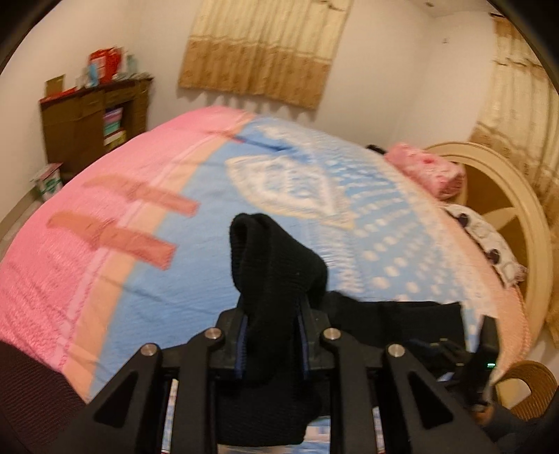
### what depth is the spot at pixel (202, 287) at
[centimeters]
26.4 cm.

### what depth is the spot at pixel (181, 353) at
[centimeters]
6.9 cm.

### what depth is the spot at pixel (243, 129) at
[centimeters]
85.0 cm.

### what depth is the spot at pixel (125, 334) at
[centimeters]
18.8 cm.

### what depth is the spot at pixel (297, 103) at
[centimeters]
186.4 cm.

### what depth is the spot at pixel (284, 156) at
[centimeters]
68.9 cm.

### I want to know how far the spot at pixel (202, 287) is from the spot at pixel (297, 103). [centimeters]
218.4 cm.

